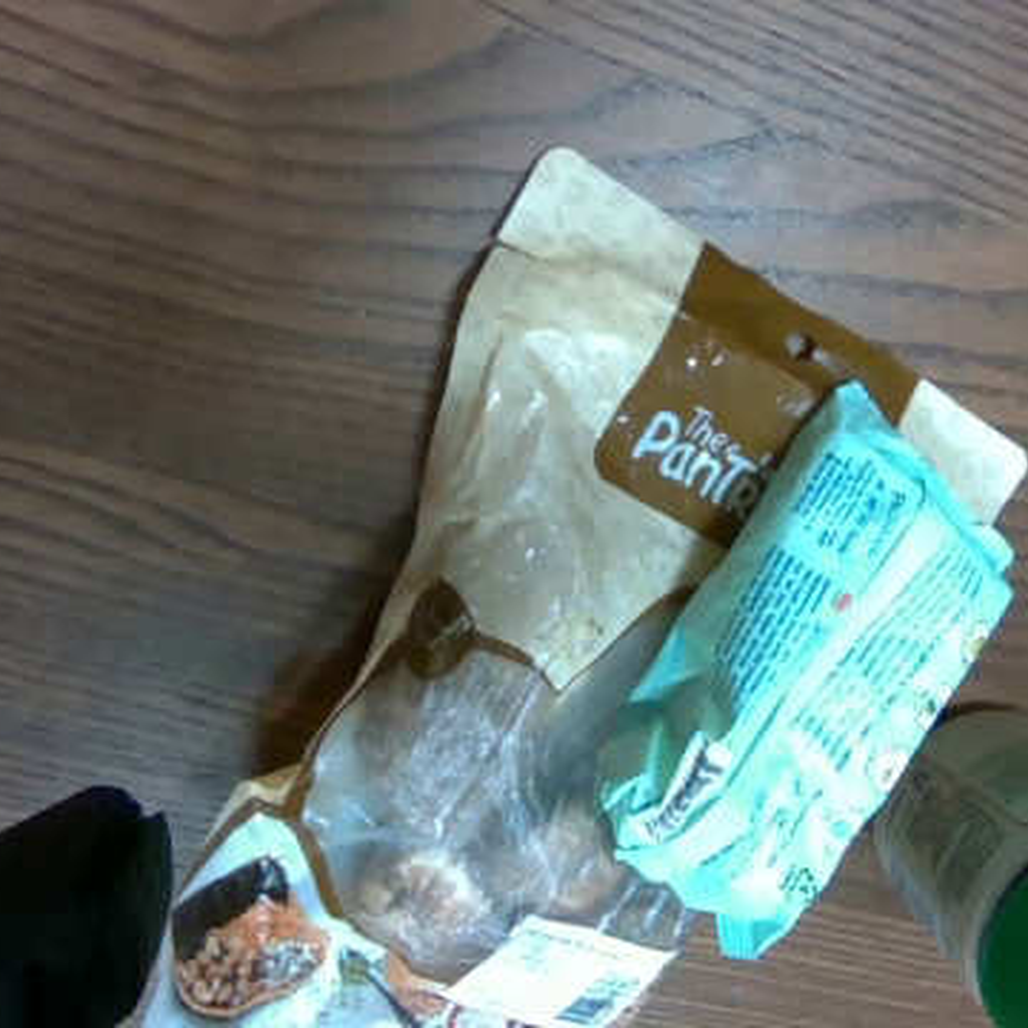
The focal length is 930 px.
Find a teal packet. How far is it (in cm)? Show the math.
Position in the image: (832, 629)
Edge pixels: (668, 882), (935, 473)
Size in the image = √((935 − 668)² + (882 − 473)²) = 488 px
Physical size ≈ 11.6 cm
Distance from the camera = focal length × physical size ÷ size in the image = 930 × 11.6 ÷ 488 = 22.1 cm
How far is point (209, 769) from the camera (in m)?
0.242
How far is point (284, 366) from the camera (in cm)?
21.8
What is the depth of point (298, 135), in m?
0.205
